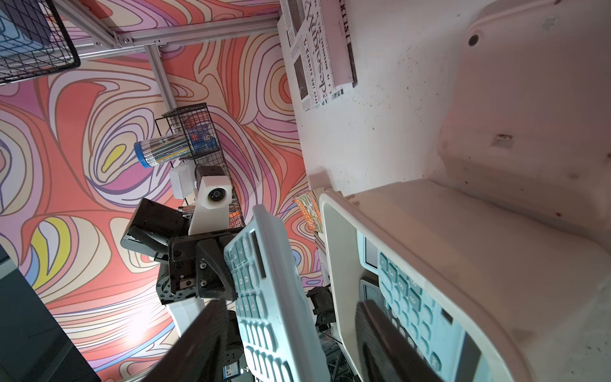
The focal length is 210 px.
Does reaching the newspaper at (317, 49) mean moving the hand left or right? right
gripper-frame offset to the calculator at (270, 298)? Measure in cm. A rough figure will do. left: 2 cm, down: 4 cm, forward: 4 cm
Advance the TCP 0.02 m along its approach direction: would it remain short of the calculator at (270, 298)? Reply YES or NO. YES
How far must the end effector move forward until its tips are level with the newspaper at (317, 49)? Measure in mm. approx. 394 mm
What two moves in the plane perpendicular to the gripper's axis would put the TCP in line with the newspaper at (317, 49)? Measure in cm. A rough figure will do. right: 4 cm, up: 13 cm
